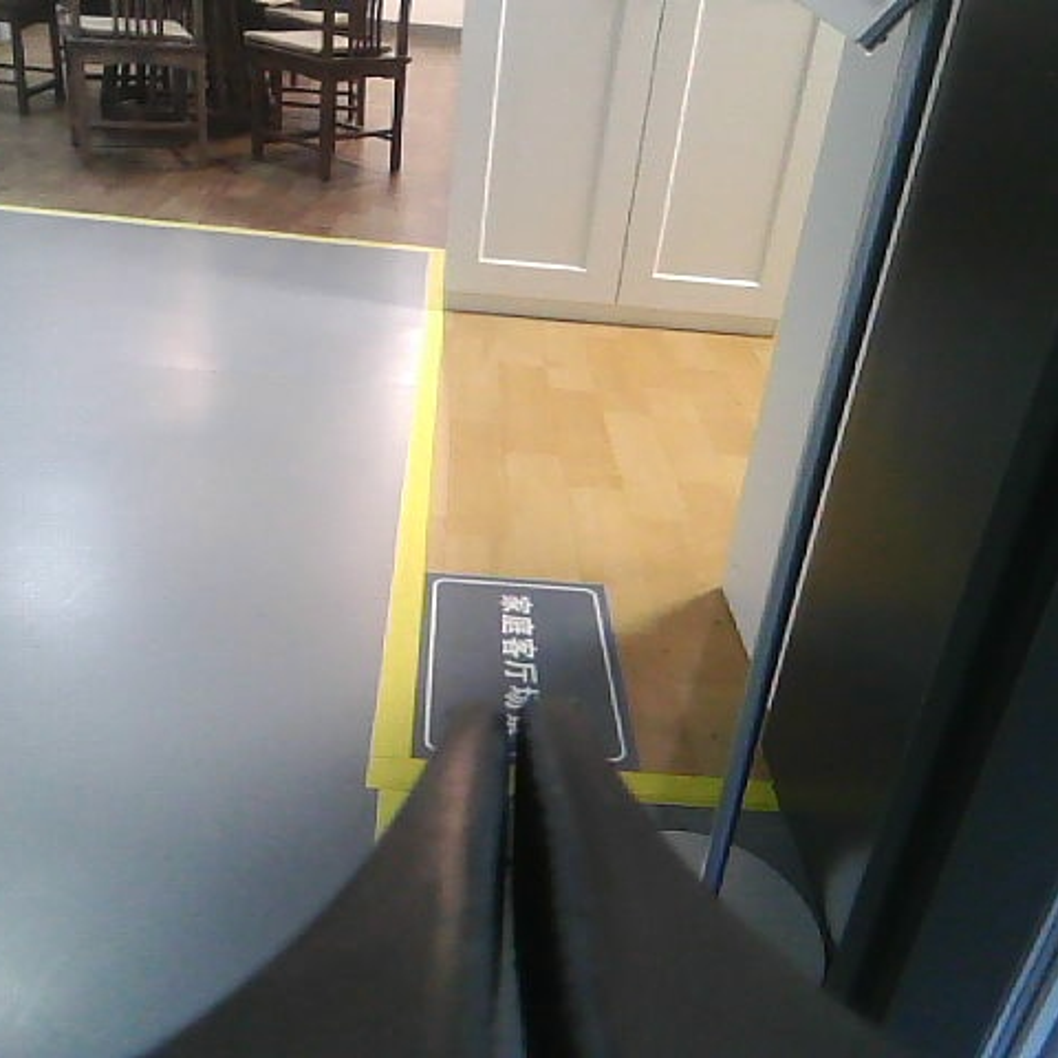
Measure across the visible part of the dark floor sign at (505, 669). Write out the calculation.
Real size ≈ 29.8 cm
Endpoints: (422, 664), (620, 676)
Size in the image = √((620 - 422)² + (676 - 664)²) = 198 px
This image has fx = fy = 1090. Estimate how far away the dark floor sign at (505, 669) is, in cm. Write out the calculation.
Distance = focal length × real size / size in the image = 1090 × 29.8 / 198 = 164.1 cm
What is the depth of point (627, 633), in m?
1.73
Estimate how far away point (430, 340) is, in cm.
277.0
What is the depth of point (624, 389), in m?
2.61
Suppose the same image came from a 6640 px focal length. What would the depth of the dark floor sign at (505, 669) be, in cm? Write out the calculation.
Distance = focal length × real size / size in the image = 6640 × 29.8 / 198 = 999.4 cm
